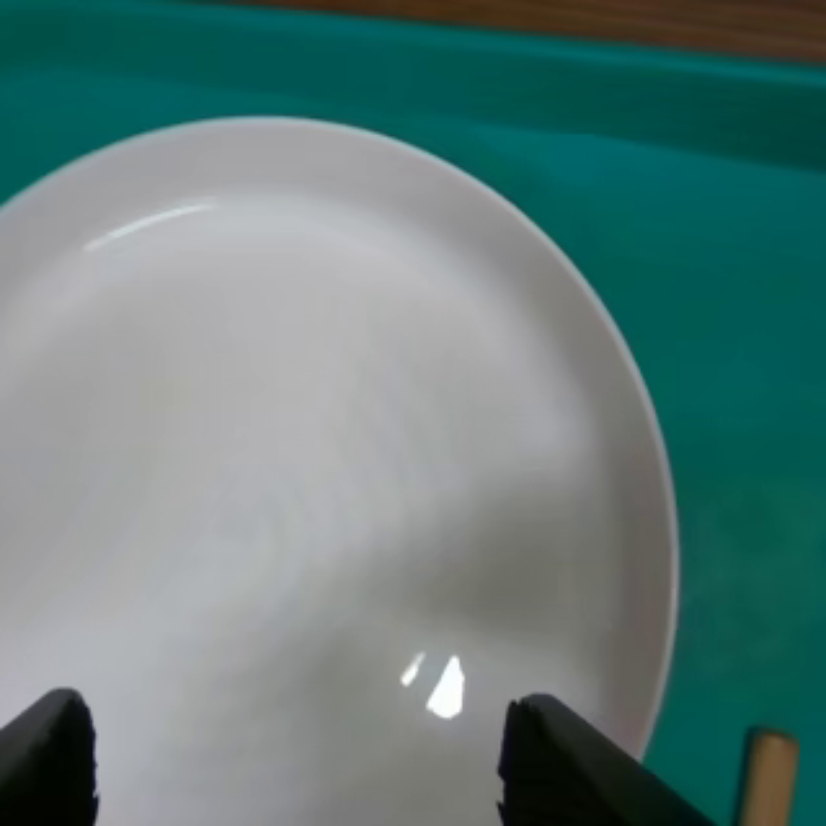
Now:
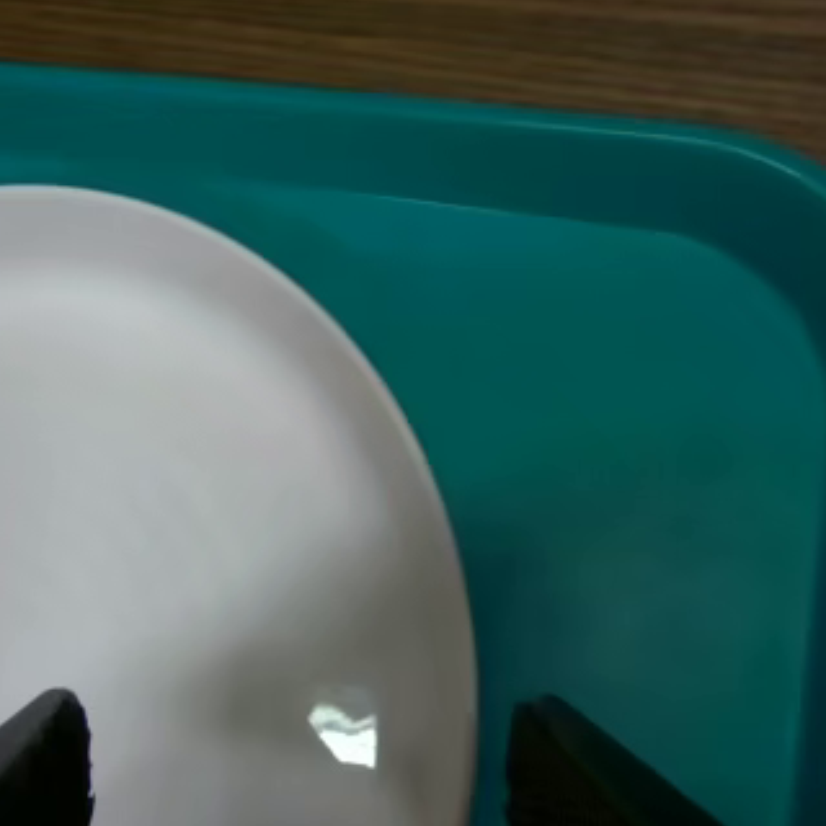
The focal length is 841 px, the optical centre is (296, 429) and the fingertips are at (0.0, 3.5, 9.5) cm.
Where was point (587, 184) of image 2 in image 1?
[797, 132]
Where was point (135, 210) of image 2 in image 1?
[375, 143]
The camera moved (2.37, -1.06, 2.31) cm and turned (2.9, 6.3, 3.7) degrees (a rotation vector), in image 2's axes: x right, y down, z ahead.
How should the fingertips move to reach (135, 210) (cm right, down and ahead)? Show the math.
Same point in image 1: (375, 143)
Lens distortion: small
With the camera's turn undone = (375, 143) rotated by (-2.9, -6.3, -3.7) degrees = (265, 189)
Disparity in x = 265 - 135 = 130 px
Pixels from centre = 265 - 296 = -31 px
Depth = (focal length * move right - pixels from centre * move ahead) / disparity = (841 * 2.37 - (-31) * 2.31) / 130 = (1993.17 - (-71.61)) / 130 = 2064.78 / 130 = 15.9 cm
Right of the camera = (x - centre x) * depth / focal length = (135 - 296) * 15.9 / 841 = -3.0 cm
Down from the camera = (y - centre y) * depth / focal length = (210 - 429) * 15.9 / 841 = -4.1 cm
From the fingertips = (right, down, depth) - fingertips = (-3.0, -4.1, 15.9) - (0.0, 3.5, 9.5) = (-3.0, -7.6, 6.4) cm
Between the fingers? no
